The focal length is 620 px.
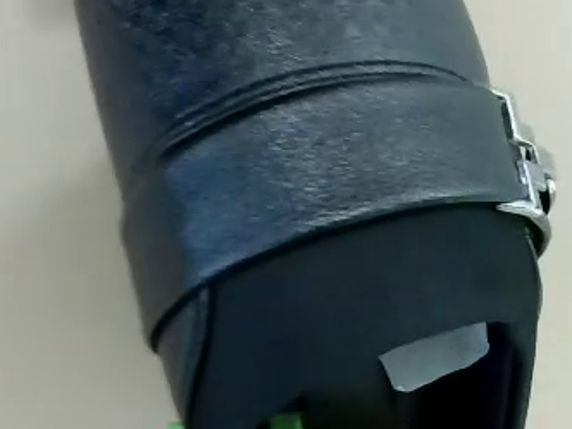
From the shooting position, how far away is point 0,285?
166mm

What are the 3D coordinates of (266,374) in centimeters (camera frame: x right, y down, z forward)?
(-0.3, 2.4, 9.1)

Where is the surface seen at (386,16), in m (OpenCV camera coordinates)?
(0.017, -0.033, 0.101)

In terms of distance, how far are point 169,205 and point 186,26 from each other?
3.0cm

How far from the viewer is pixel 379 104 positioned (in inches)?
3.72

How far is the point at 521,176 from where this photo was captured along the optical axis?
0.100 metres

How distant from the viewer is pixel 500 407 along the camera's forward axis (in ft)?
0.383

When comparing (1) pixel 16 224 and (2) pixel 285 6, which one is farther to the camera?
(1) pixel 16 224

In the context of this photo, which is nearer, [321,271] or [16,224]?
[321,271]

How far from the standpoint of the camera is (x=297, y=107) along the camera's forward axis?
94mm

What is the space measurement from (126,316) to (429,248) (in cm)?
11.3

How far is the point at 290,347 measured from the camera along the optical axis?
0.090 m

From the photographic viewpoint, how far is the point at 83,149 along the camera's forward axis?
16.2 centimetres

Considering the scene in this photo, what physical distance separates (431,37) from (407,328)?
0.163 feet

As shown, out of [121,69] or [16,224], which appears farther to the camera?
[16,224]

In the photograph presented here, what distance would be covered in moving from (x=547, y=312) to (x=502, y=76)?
0.088 meters

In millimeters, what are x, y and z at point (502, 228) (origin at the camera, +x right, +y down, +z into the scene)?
(35, 2, 96)

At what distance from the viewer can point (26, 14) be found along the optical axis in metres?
0.149

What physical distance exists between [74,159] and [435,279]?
10.9 centimetres

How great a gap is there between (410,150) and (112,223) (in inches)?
4.02

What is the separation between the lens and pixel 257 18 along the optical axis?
98mm
